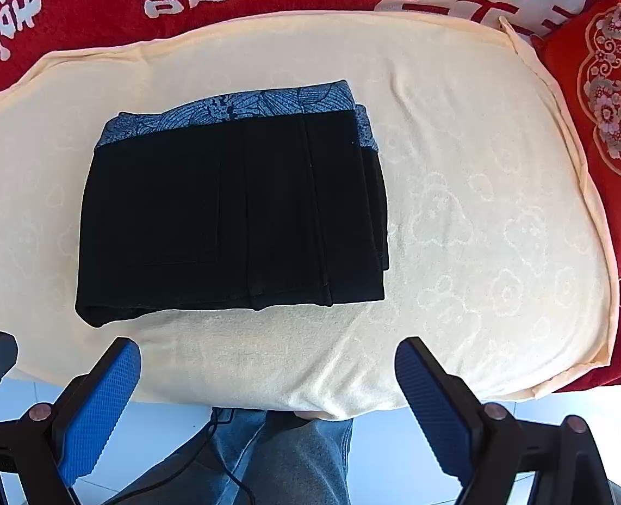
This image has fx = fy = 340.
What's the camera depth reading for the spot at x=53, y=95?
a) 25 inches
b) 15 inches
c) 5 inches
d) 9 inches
b
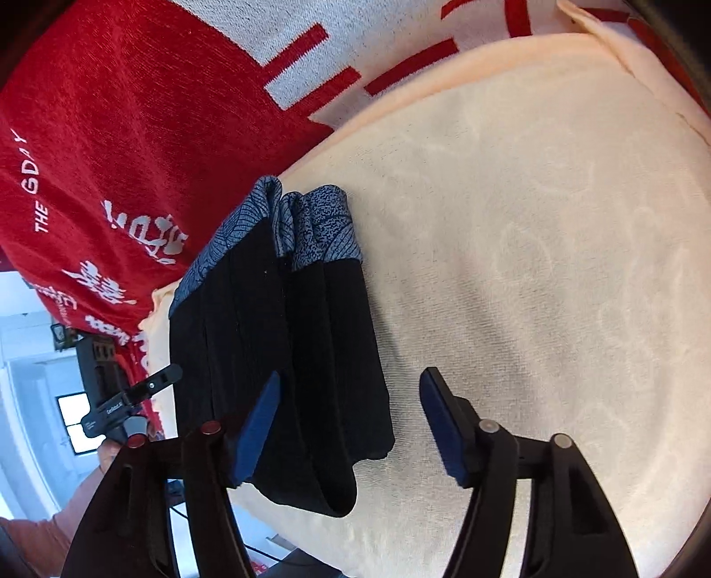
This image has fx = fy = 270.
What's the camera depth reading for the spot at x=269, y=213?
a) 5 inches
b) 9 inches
a
